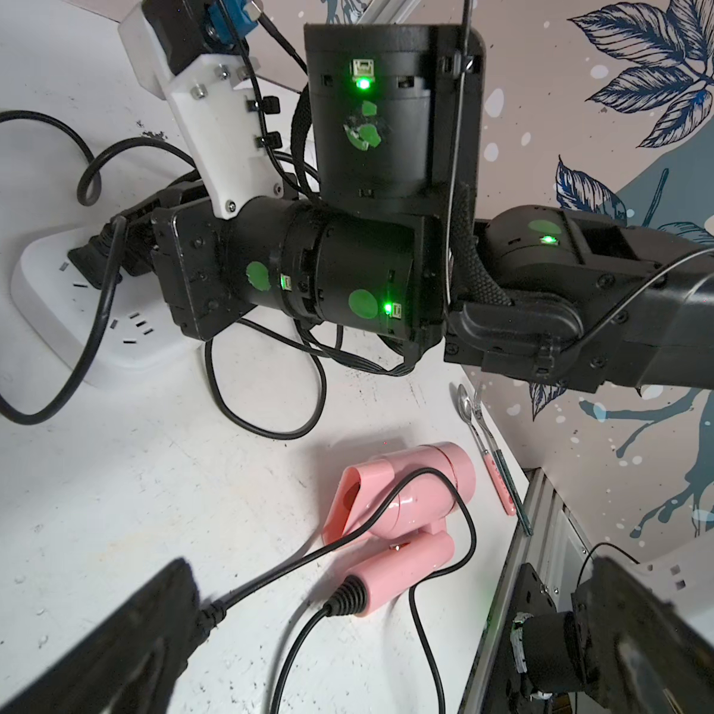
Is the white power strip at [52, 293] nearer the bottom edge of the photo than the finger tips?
No.
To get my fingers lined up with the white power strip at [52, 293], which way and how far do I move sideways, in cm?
19.4 centimeters left, roughly.
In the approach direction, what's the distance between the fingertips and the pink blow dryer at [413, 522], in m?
Something like 0.181 meters.
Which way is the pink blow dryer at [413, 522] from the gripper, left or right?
Right.
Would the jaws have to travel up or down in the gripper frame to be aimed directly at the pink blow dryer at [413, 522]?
You'd move down.
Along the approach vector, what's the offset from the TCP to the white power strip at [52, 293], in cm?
About 15.8 centimeters.
